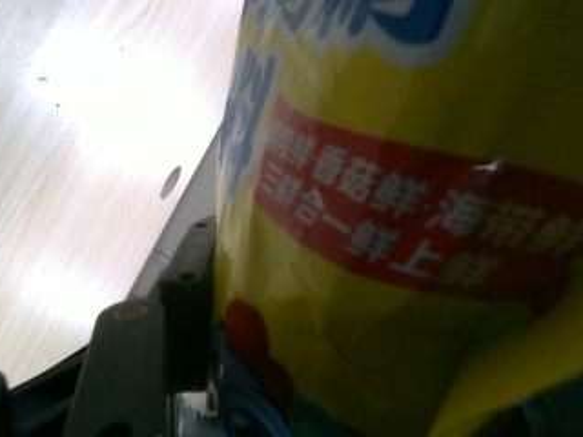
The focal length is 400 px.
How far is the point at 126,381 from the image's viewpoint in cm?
5.9

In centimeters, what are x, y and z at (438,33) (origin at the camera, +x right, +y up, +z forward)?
(1.6, 2.0, 4.4)

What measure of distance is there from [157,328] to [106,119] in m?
0.261

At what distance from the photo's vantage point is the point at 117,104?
0.291 metres

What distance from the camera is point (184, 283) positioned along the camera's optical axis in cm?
8.7

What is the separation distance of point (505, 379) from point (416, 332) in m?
0.015

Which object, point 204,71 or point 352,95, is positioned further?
point 204,71

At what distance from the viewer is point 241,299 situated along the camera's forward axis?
6.8 centimetres

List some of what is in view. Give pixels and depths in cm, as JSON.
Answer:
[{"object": "pouch", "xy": [434, 219], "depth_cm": 5.0}]

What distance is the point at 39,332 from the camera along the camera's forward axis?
364mm

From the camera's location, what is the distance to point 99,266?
0.424m

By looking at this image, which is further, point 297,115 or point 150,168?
point 150,168

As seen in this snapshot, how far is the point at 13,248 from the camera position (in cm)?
25.6

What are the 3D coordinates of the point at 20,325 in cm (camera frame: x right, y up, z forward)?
(-23.1, -9.1, 32.3)

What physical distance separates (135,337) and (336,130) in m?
0.049

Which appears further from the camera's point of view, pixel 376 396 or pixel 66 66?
pixel 66 66

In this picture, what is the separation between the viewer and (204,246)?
10.1cm

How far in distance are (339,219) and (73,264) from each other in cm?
37.6
